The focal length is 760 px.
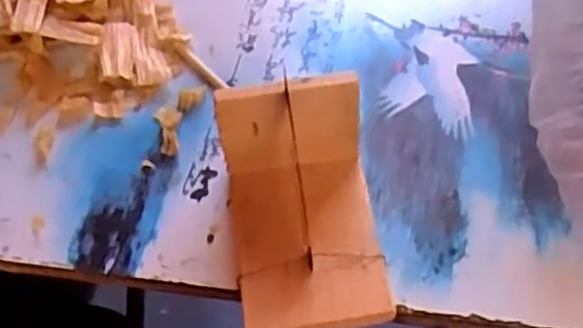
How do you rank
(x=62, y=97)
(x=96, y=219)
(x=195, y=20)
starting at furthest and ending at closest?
(x=195, y=20), (x=62, y=97), (x=96, y=219)

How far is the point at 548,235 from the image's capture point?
39.6 centimetres

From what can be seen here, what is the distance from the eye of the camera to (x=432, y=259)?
391 millimetres

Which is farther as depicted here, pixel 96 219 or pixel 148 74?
pixel 148 74

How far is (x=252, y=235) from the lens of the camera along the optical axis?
39.3 centimetres

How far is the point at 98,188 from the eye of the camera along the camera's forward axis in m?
0.431

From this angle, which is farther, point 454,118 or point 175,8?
point 175,8

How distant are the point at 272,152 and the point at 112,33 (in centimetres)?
15.7

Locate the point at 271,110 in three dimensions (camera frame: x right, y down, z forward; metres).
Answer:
(-0.010, -0.027, 0.386)

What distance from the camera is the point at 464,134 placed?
44.0 cm

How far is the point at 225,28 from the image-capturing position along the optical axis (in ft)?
1.663

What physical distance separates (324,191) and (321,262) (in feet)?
0.150

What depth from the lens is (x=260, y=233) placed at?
0.393 meters

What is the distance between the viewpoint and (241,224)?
40.0cm

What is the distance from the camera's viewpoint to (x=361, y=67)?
478mm

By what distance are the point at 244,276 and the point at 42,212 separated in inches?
4.89

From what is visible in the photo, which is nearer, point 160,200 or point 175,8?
point 160,200

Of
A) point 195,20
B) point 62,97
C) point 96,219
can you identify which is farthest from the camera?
point 195,20

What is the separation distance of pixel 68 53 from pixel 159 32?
5.9 cm

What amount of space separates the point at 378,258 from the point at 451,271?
1.56 inches

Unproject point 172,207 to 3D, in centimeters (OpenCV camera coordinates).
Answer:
(-6.6, 2.4, 42.1)

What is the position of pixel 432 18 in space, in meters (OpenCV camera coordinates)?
(0.095, -0.097, 0.504)

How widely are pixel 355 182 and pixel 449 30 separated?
0.147 m
